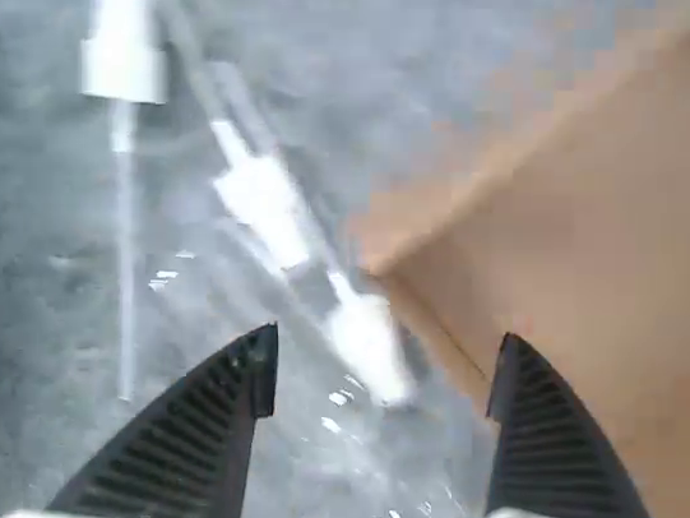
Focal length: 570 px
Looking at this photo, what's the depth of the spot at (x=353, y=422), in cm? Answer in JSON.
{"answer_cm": 23}
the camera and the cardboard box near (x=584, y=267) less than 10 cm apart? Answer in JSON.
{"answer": false}
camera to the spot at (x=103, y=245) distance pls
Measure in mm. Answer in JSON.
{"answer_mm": 211}
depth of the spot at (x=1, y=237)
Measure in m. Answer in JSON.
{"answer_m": 0.21}
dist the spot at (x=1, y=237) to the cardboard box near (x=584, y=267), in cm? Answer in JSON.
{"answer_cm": 21}
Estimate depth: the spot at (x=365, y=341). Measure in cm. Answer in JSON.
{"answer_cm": 22}
